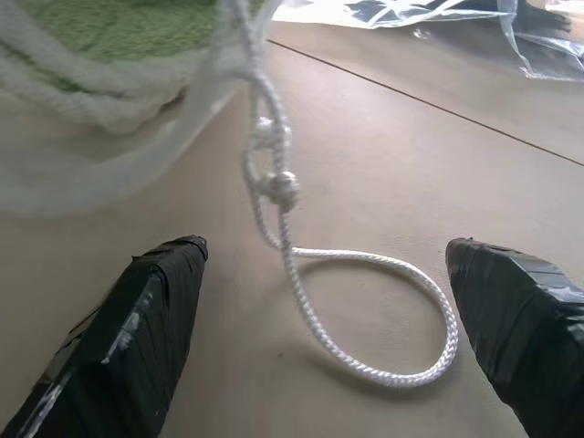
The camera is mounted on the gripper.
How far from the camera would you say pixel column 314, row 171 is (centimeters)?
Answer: 13.8 cm.
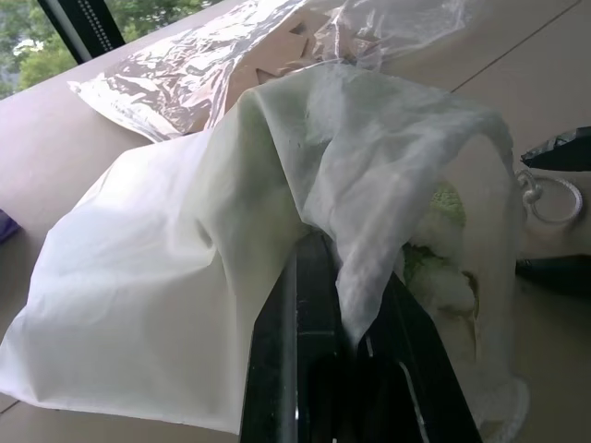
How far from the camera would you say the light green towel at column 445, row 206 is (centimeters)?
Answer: 9.7 cm.
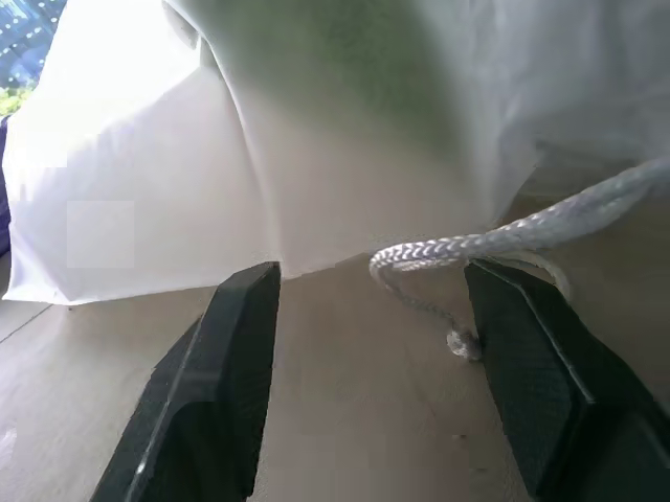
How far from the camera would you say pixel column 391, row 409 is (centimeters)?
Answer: 9.8 cm.
